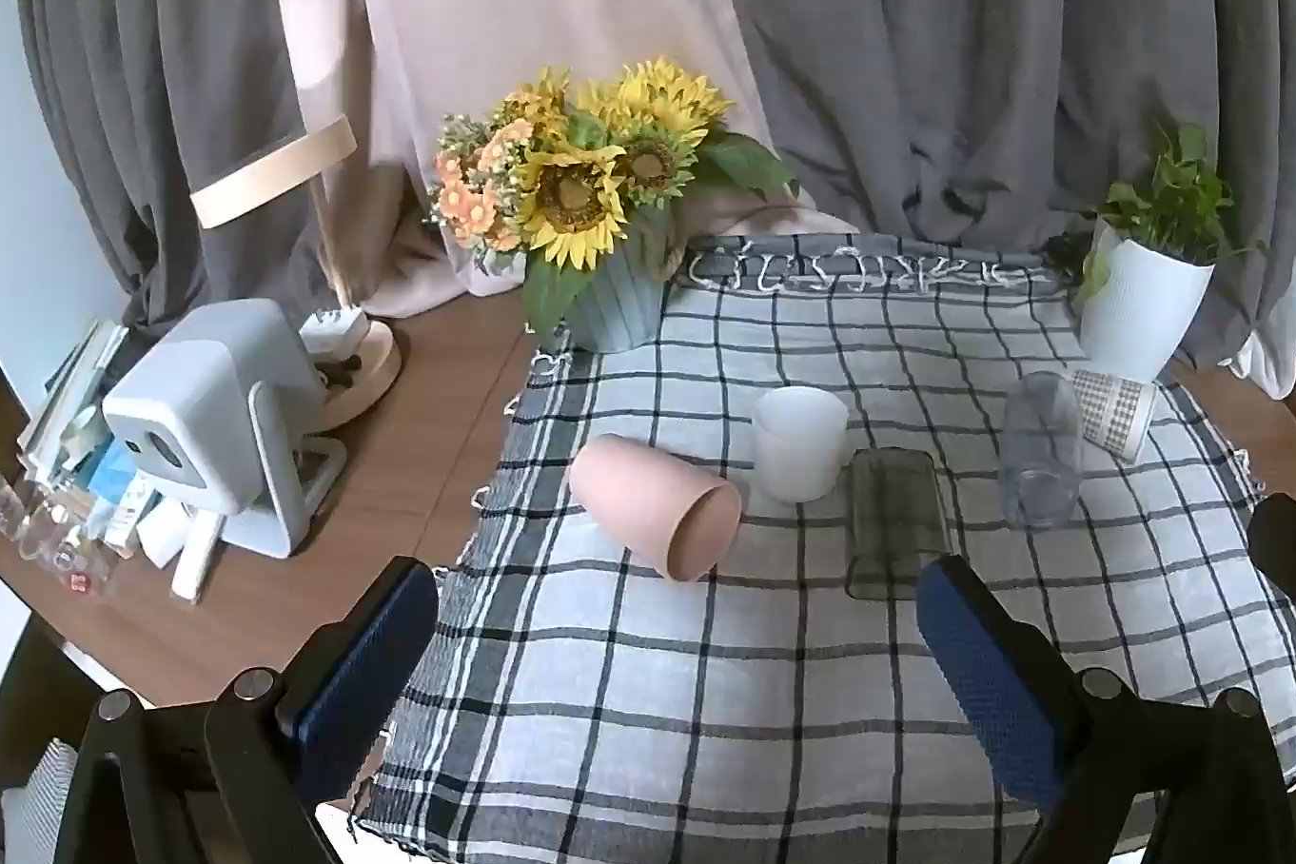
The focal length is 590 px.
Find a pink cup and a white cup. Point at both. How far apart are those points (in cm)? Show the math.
Pink cup: pixel (652, 504), depth ≈ 35.5 cm
White cup: pixel (798, 441), depth ≈ 38.1 cm
Gap in the image plane ≈ 10.3 cm
Depth gap = 38.1 - 35.5 = 2.6 cm
Total distance = sqrt(gap in the image plane^2 + depth gap^2) = sqrt(10.3^2 + 2.6^2) = 10.6 cm
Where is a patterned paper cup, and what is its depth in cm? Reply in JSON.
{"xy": [1110, 412], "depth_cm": 39.1}
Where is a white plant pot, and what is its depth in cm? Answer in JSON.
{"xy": [1139, 311], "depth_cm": 43.2}
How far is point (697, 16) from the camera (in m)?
0.487
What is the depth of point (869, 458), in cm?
44.7
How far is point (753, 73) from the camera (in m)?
0.589
